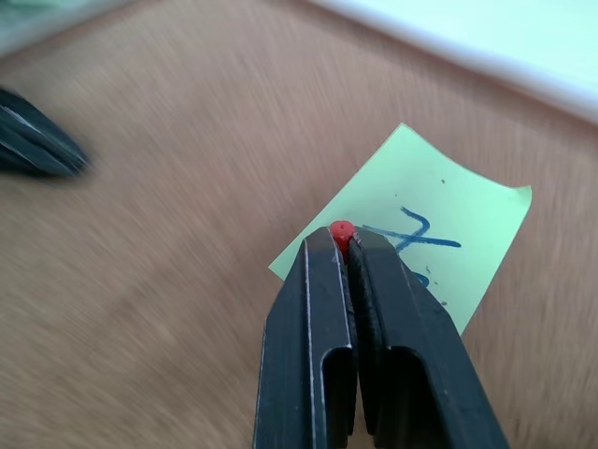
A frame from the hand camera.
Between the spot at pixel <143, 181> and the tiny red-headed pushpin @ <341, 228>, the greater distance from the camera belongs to the spot at pixel <143, 181>.
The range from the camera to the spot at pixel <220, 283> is 13.4 cm.
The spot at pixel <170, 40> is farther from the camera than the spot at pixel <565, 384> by 12.8 cm.
